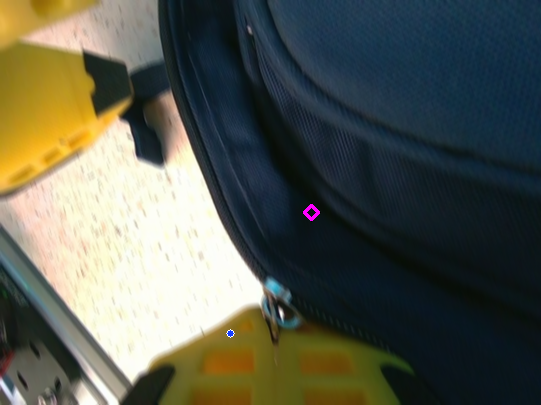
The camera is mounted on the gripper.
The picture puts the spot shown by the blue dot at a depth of 76 millimeters.
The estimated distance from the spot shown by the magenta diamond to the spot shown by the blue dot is 40 millimeters.
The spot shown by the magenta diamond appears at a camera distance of 96 millimeters.
